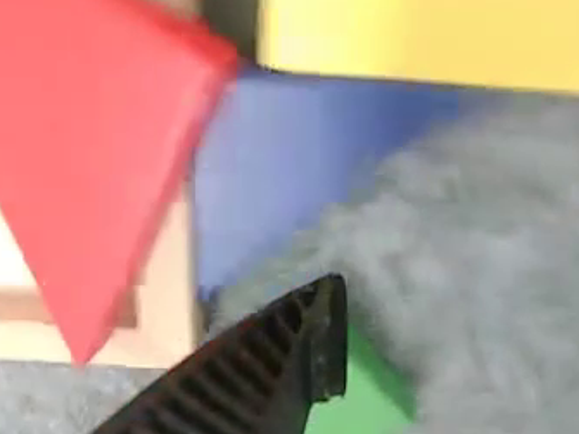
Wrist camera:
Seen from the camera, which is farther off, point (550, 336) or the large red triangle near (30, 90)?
Point (550, 336).
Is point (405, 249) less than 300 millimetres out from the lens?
Yes.
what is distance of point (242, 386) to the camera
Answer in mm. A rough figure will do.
101 millimetres.
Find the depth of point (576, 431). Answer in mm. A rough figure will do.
172 millimetres.
